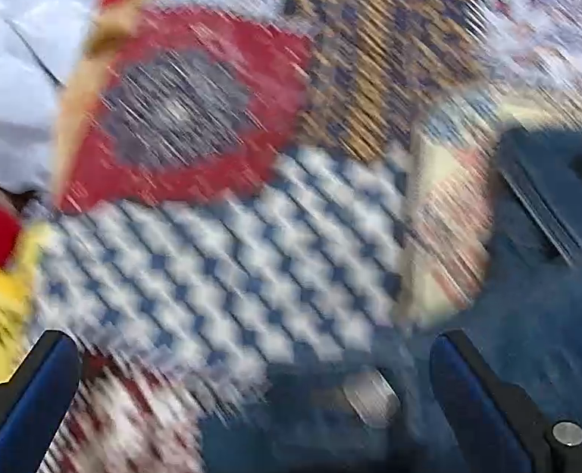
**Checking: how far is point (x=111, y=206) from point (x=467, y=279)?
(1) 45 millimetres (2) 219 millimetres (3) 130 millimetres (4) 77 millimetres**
2

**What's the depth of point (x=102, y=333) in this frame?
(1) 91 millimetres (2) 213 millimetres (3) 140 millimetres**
2

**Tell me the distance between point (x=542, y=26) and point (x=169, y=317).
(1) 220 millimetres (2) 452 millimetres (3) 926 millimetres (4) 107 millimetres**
2

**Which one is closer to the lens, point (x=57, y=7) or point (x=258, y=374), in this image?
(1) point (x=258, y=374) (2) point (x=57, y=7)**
1

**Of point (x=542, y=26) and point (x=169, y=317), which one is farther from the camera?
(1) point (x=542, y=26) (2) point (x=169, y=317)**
1

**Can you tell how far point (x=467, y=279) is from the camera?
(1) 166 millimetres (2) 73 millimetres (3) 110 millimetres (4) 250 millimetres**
4

